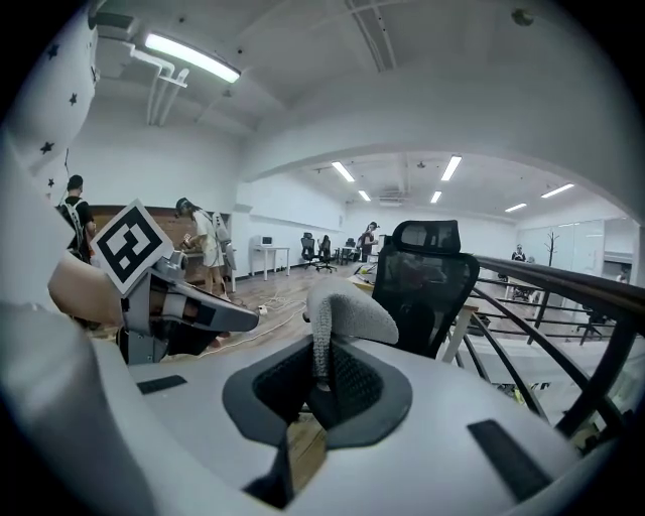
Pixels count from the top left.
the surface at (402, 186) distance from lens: 486 centimetres
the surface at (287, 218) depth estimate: 412 centimetres
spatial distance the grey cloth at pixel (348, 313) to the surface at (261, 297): 254 centimetres
